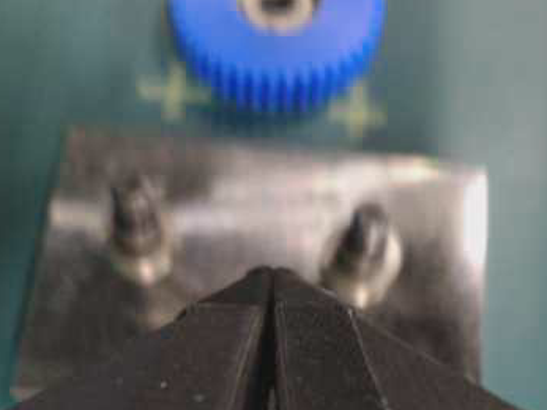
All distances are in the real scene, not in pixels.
### How much is the distance from pixel (232,320) to pixel (136,70)?
Best guess: 28.4 centimeters.

### I'd like to know the distance between pixel (541,268) and pixel (148,193).
approx 14.6 centimeters

### Compute the depth of pixel (148,96) in camera coordinates.
Somewhere near 39.2 centimeters.

### I want to know how far pixel (148,96) is from pixel (119,218).
Looks like 9.0 centimeters.

### Quick one: depth of pixel (541,268)?
Pixel (541,268) sits about 36.1 centimeters away.

### Is the distance from the camera to pixel (136,70) greater than the distance to pixel (232,320)?
yes

### Depth to pixel (148,193), please.
Roughly 31.4 centimeters.

